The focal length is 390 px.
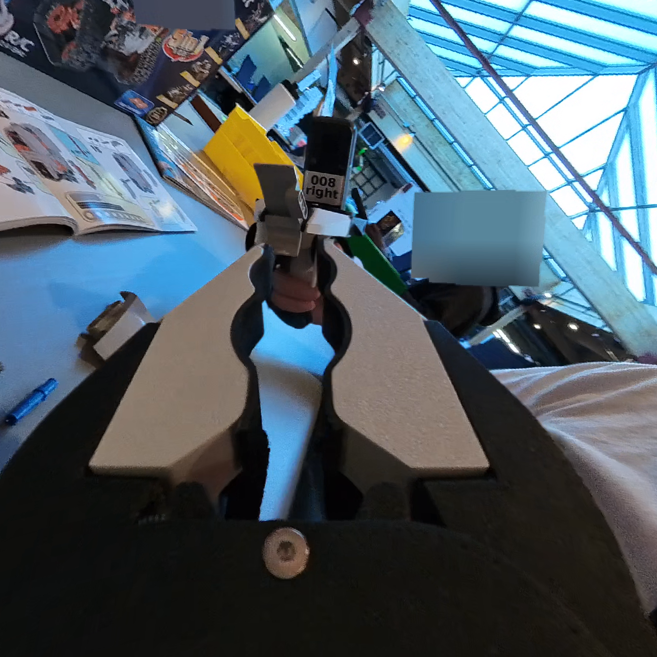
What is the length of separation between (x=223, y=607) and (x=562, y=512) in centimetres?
5.0

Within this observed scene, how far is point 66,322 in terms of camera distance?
185 mm

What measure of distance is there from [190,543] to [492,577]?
0.04 m

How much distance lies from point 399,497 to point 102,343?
0.17 m

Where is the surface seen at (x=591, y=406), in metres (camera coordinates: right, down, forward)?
(0.237, 0.066, 0.390)

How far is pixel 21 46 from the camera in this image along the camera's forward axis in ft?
0.93

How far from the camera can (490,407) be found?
79 mm

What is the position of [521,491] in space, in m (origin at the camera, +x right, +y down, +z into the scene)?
(0.029, 0.024, 0.067)

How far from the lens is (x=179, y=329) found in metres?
0.09

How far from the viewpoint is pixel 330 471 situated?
287mm

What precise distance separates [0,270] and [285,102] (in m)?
1.04

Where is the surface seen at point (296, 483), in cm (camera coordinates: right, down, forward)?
(-2.4, 10.1, 27.7)

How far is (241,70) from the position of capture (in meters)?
4.22

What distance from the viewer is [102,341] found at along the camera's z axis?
0.19 meters

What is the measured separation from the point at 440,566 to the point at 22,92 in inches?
15.75

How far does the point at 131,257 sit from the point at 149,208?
9.1 cm

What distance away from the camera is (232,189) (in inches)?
25.90

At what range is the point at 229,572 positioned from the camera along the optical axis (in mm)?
52
